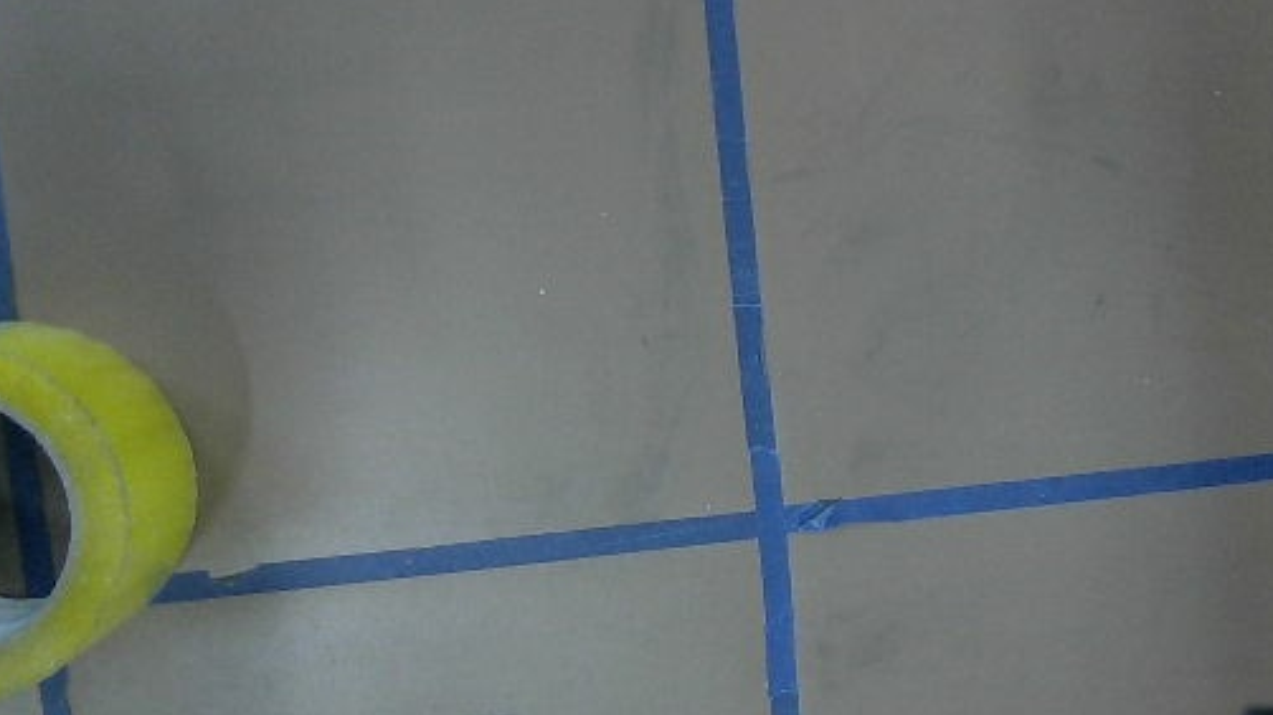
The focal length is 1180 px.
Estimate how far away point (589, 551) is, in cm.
41.0
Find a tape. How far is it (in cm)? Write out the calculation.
Pixel: (102, 422)
Edge pixels: (83, 338), (83, 650)
Size in pixels = 650 − 338 = 312 px
Real size ≈ 9.8 cm
Depth = focal length × real size / size in pixels = 1180 × 9.8 / 312 = 37.1 cm
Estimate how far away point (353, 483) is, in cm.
40.2
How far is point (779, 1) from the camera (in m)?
0.40
